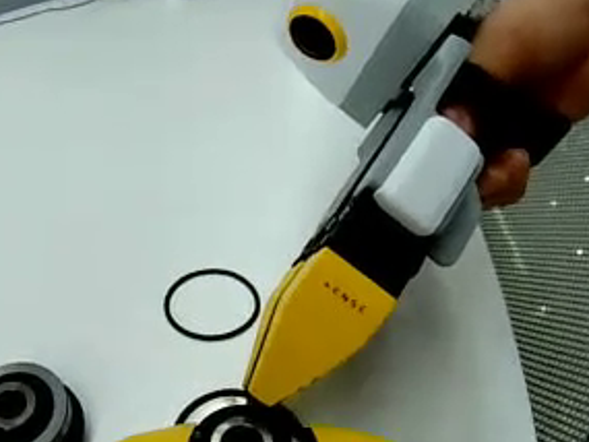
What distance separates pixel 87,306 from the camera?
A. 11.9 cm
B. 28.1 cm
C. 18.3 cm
C. 18.3 cm
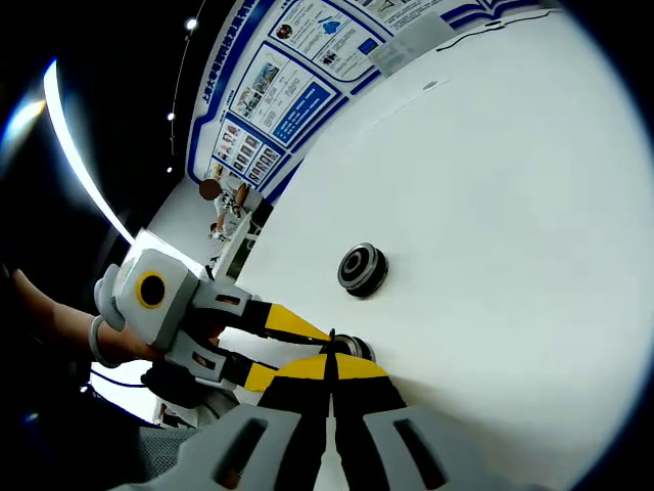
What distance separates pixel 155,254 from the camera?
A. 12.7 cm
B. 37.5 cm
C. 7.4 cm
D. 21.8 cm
A. 12.7 cm
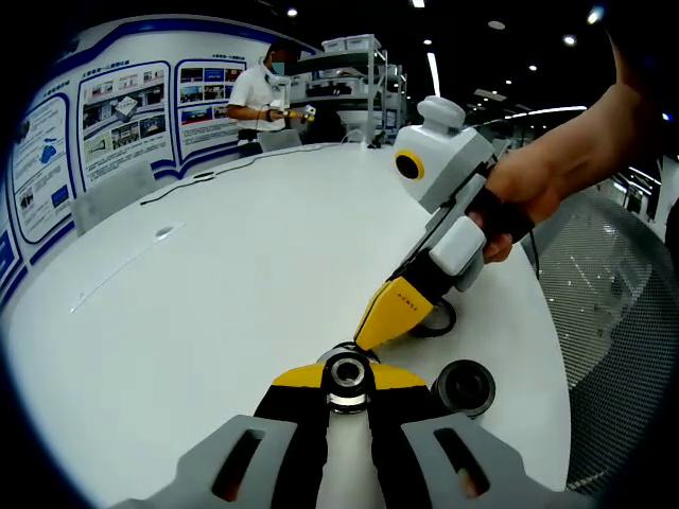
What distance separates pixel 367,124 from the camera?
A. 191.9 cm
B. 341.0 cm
A. 191.9 cm
